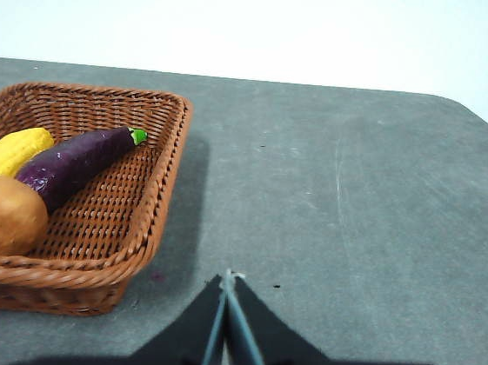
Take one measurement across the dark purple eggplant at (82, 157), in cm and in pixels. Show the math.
Real size: about 3.7 cm
Edges: (68, 140), (96, 174)
Size in the image = sqrt((96 - 68)^2 + (174 - 140)^2) = 44 px
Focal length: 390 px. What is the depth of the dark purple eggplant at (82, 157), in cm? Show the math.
Distance = focal length * real size / size in the image = 390 * 3.7 / 44 = 32.8 cm
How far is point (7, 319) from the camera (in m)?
0.250
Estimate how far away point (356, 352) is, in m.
0.254
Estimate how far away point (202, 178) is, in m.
0.420
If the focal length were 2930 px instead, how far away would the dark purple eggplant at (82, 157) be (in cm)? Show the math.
Distance = focal length * real size / size in the image = 2930 * 3.7 / 44 = 246.4 cm
